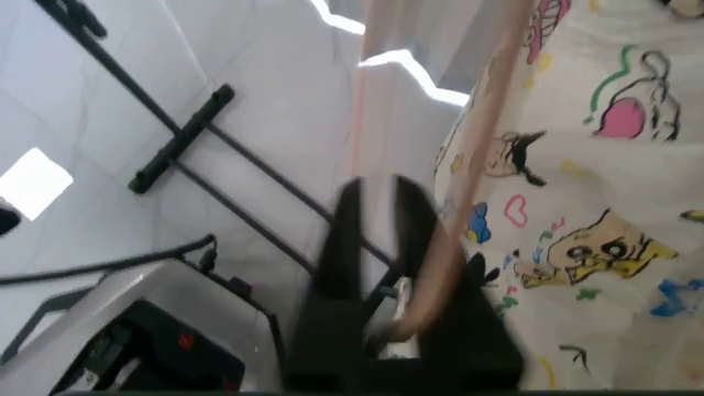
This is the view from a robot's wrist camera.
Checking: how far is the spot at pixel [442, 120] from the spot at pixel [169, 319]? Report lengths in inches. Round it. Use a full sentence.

In the real scene, the spot at pixel [442, 120] and the spot at pixel [169, 319] are separated by 35 in, point to point.

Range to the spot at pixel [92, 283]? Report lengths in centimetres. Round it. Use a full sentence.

The depth of the spot at pixel [92, 283] is 94 cm.

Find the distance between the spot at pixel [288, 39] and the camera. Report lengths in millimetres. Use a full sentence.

The camera sees the spot at pixel [288, 39] at a depth of 1114 mm.

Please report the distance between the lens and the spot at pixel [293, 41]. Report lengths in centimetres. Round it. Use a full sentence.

The distance from the camera to the spot at pixel [293, 41] is 111 cm.

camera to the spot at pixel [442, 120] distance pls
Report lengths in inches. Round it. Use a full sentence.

Relative to the camera, the spot at pixel [442, 120] sits at a depth of 43 in.

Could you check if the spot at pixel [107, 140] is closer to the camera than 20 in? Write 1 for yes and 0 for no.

0

